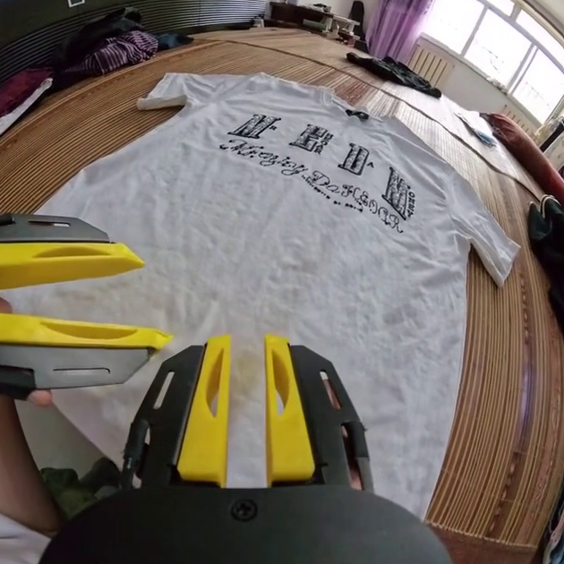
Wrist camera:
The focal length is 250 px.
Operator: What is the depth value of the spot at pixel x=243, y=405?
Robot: 26.7 cm
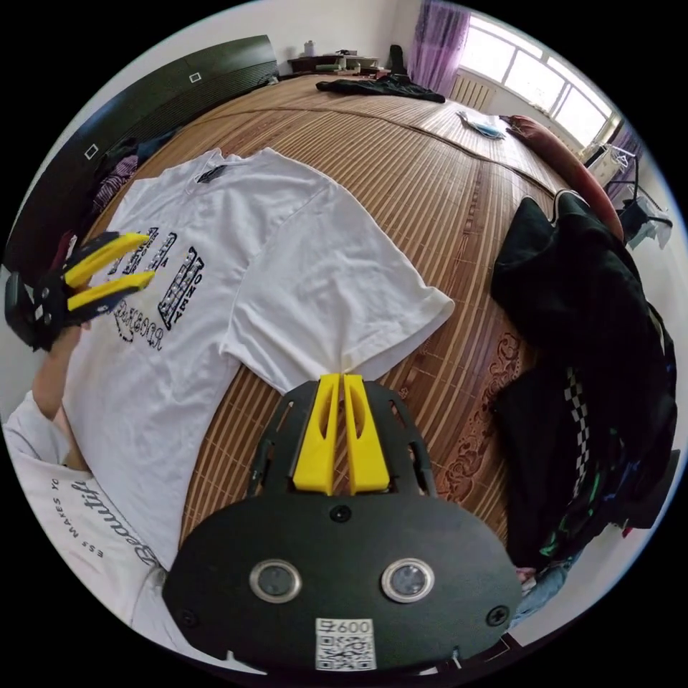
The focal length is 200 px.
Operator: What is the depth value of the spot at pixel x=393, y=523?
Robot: 4.1 cm
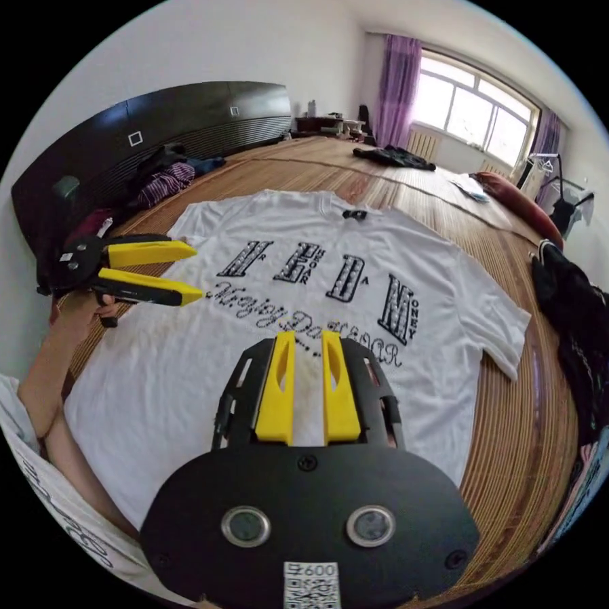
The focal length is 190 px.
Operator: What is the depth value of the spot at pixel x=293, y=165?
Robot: 92.2 cm
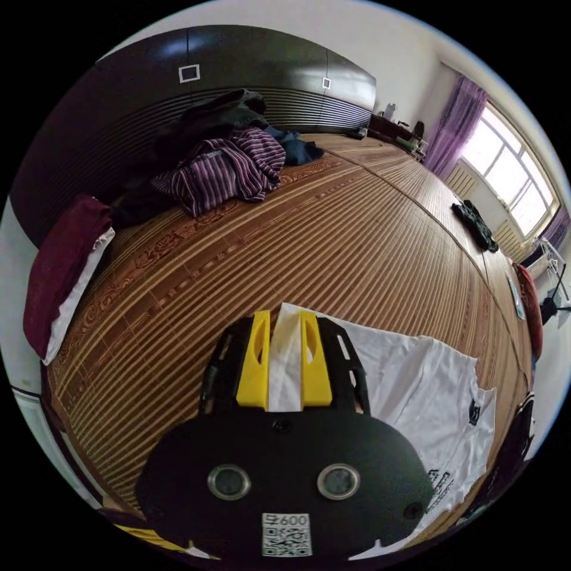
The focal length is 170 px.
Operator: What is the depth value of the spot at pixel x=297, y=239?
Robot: 35.9 cm
